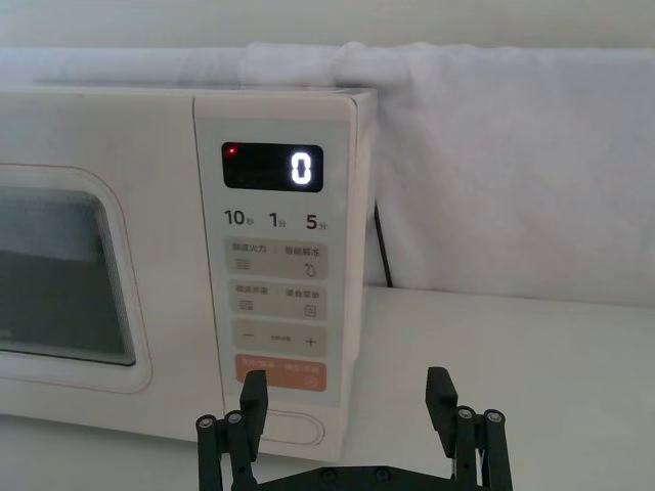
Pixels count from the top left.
<question>Camera-to-wide pill-shaped button located at (x=290, y=427) range, in millimetres?</question>
<answer>269 mm.</answer>
<question>Now find how far the spot at pixel (x=56, y=206) is from the wide pill-shaped button located at (x=290, y=427). Give it in millimetres.</question>
<answer>200 mm.</answer>
<question>What depth does the camera see the spot at pixel (x=538, y=370) at, in millimetres?</question>
<answer>394 mm.</answer>
